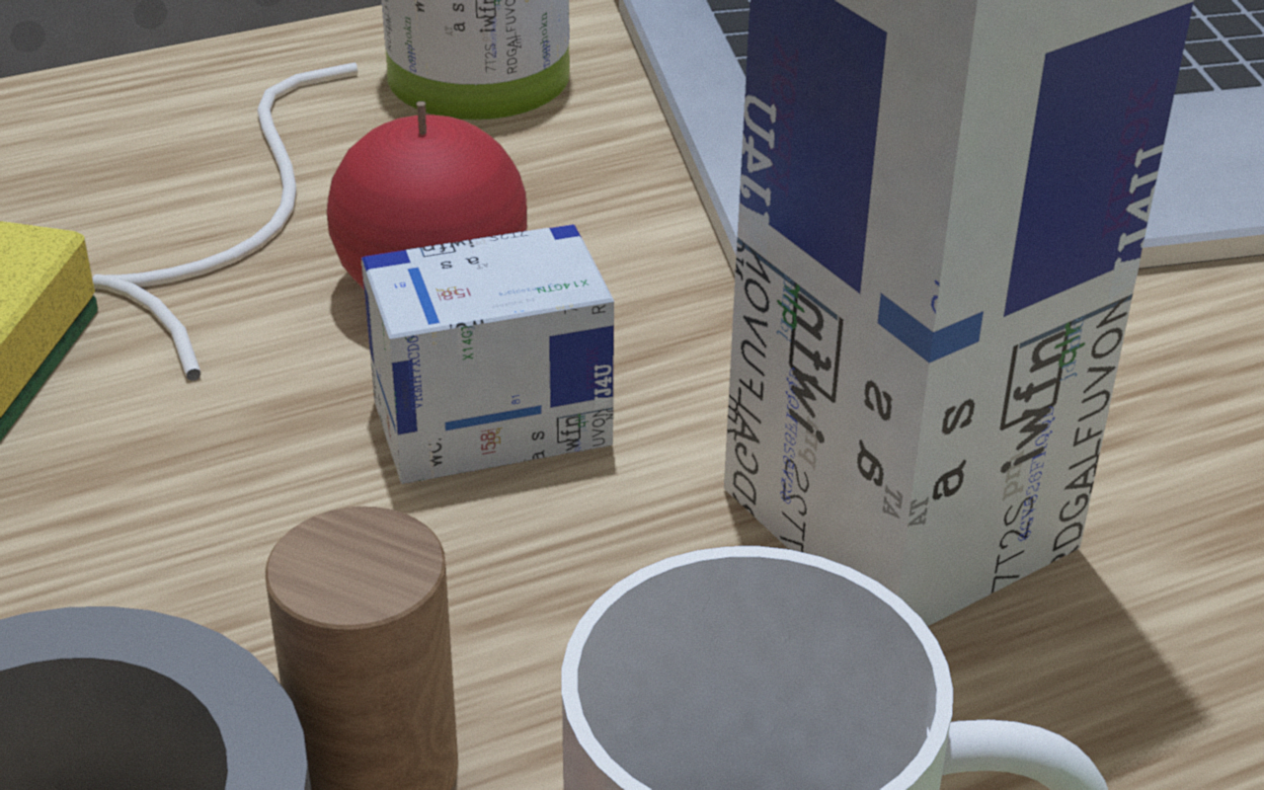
- How much farther from the viewer is point 197,158 than point 917,602? Report lengths in centimetres. No need to be exact. Just the number.
= 19
- Judging from the image, how far is the cylinder located at 366,649 from point 1233,578? Report lengths in centimetres. No need to be exact. Just the number.
= 25
- Q: distance between point 125,152 and the box located at 490,352? Report lengths in centimetres. No need to be exact. Just the number.
= 23
- What distance is point 1233,578 from the camera at? Report lengths in centimetres. No need to be exact. Just the number.
= 53
- What's the range from the camera to point 431,29? Report lengths in centimetres. No need to be exact. Just the number.
= 70
- Which lies at a shorter distance from the camera: the box located at 490,352 or the cylinder located at 366,649?
= cylinder
- I need to know: is point 266,608 over 31 cm from the camera? Reply YES or NO.
= YES
